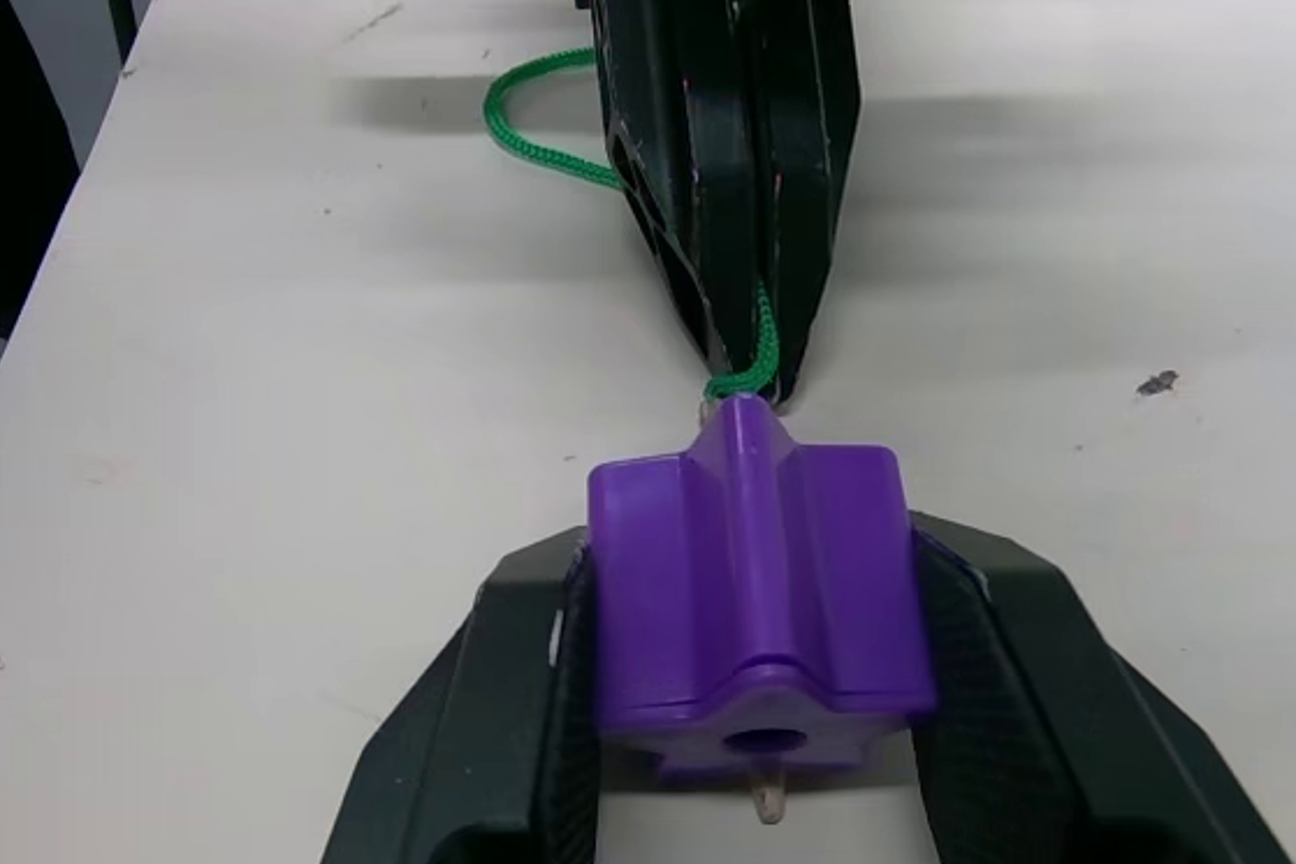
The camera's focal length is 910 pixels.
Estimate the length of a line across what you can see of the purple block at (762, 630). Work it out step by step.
Real span ≈ 3.6 cm
Endpoints: (747, 394), (771, 771)
Span in the image = √((771 − 747)² + (771 − 394)²) = 378 px
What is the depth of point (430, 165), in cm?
14.2
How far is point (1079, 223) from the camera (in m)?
0.14
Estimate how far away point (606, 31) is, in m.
0.11
